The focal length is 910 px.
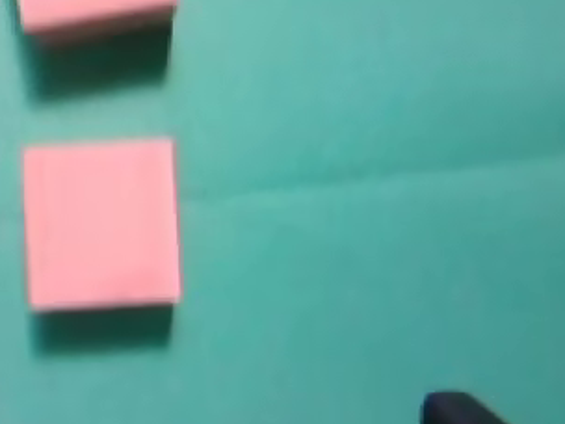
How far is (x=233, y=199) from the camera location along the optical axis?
0.669 feet

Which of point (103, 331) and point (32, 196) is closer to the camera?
point (32, 196)

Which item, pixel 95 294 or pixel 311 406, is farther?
pixel 311 406

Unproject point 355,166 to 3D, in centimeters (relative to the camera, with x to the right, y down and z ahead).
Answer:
(1.6, -1.0, 20.8)

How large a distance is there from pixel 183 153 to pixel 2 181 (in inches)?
1.59

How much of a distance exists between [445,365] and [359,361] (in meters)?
0.02

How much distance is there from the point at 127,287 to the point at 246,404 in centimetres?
5.0

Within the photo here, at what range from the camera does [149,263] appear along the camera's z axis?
0.567 feet

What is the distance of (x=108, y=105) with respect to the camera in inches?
7.80

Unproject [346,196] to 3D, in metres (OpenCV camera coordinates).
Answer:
(0.014, -0.004, 0.208)

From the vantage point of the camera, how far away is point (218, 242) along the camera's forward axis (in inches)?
8.04

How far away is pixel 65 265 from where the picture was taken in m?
0.17

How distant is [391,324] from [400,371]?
0.01 meters

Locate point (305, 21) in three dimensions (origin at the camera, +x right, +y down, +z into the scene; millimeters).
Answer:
(5, -42, 203)

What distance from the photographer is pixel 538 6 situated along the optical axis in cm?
21.1

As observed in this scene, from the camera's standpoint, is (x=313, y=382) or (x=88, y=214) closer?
(x=88, y=214)

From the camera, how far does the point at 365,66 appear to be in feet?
0.68

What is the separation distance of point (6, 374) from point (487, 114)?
12.2 cm

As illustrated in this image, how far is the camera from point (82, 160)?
0.555 feet

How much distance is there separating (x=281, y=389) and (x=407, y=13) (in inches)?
3.49

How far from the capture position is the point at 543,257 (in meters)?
0.22
